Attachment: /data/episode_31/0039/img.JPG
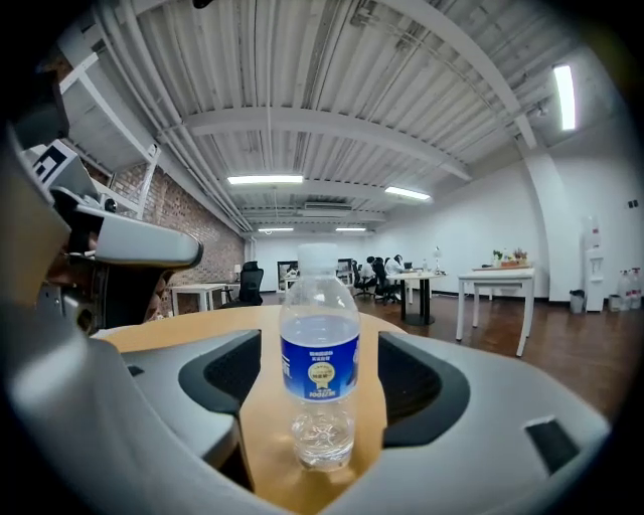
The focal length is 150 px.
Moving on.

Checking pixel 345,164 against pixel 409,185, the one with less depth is pixel 345,164.
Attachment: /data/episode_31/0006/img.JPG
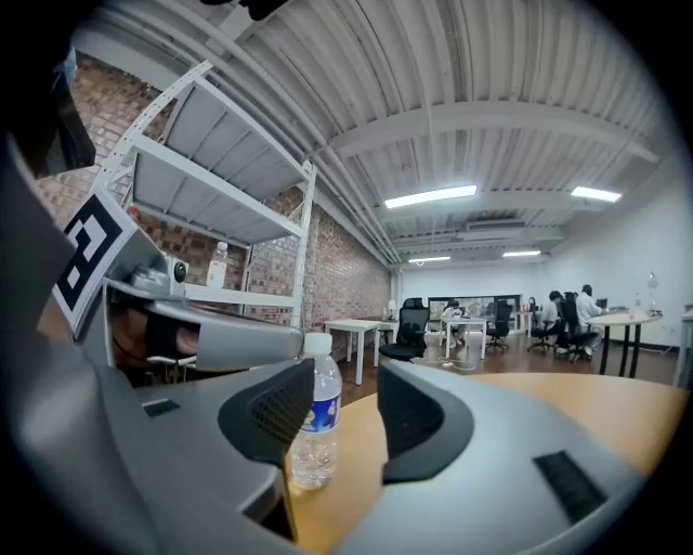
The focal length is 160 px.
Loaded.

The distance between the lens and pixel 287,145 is 5ft.
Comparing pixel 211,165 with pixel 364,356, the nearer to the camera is pixel 211,165.
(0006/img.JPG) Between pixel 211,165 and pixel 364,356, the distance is 10ft.
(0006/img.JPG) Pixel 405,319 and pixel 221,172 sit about 8ft from each other.
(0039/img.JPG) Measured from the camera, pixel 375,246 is 15ft away.
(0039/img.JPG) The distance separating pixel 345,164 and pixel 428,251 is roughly 9ft.
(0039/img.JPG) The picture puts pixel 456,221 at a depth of 8ft.
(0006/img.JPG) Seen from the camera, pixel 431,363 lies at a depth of 7ft.
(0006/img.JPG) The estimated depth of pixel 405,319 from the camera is 7ft.
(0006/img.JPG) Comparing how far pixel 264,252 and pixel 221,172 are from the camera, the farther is pixel 264,252.
